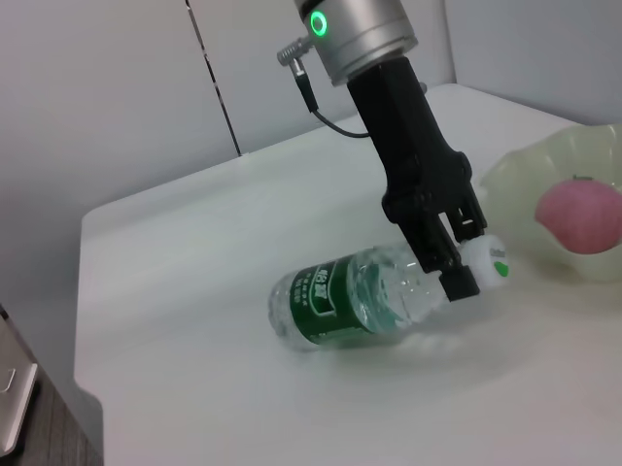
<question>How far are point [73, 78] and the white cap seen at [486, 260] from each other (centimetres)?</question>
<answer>63.3 centimetres</answer>
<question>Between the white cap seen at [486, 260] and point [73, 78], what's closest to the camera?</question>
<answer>the white cap seen at [486, 260]</answer>
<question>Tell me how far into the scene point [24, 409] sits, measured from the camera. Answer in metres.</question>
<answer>1.656 metres</answer>
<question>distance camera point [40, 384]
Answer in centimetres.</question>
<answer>177.3 centimetres</answer>
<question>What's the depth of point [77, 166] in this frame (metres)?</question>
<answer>0.821 metres</answer>
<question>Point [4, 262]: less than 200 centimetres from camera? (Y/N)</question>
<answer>Y</answer>
